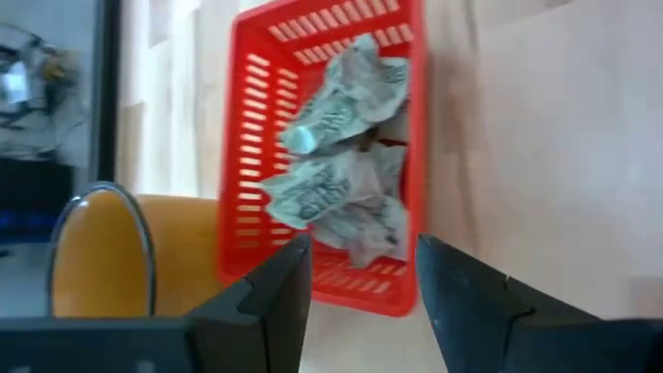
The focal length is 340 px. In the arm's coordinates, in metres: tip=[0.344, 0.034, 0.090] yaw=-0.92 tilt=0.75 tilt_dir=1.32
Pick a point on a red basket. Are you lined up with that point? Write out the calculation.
Red basket: at (291, 32)
Where the gripper would land if it went straight down: (432, 253)
Gap right in the image ≈ -0.060 m
Gap up in the image ≈ 0.126 m
Image right, in the arm's axes = (cos(yaw), sin(yaw)) = (cos(-0.92), sin(-0.92)) = (0.606, -0.796)
Image up, in the arm's axes = (-sin(yaw), cos(yaw)) = (0.796, 0.606)
Move = gap right × image right + gap up × image up = -0.060 × (0.606, -0.796) + 0.126 × (0.796, 0.606) = (0.064, 0.124) m
Goal = tip + move = (0.344, 0.034) + (0.064, 0.124) = (0.408, 0.158) m
Distance to move = √(0.064² + 0.124²) = 0.140 m
Lined up (within 0.02 m)? 0.140 ≥ 0.02, so no
